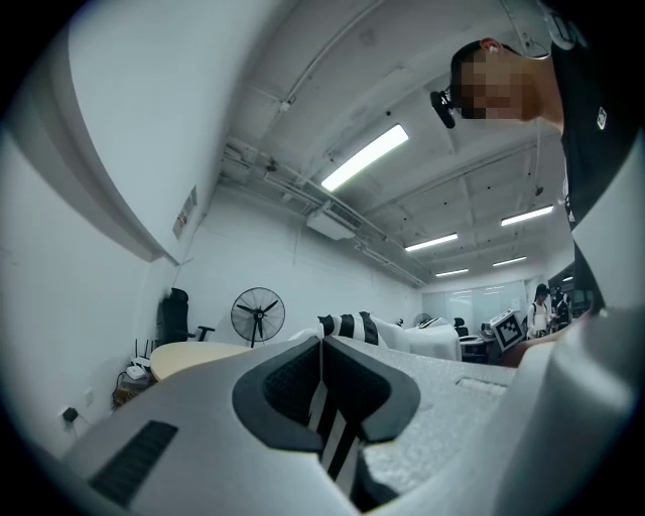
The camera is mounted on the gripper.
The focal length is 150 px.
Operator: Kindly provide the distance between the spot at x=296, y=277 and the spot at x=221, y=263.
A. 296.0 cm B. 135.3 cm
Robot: B. 135.3 cm
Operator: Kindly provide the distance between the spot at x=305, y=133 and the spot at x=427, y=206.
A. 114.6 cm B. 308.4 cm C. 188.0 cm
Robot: B. 308.4 cm
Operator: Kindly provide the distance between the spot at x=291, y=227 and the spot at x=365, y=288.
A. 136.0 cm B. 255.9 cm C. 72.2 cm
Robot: B. 255.9 cm
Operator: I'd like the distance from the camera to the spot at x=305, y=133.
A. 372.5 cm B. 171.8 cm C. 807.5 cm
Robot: B. 171.8 cm
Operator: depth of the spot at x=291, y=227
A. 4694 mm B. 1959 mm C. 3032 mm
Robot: C. 3032 mm
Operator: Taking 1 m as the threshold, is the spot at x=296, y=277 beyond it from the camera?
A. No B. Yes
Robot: B. Yes
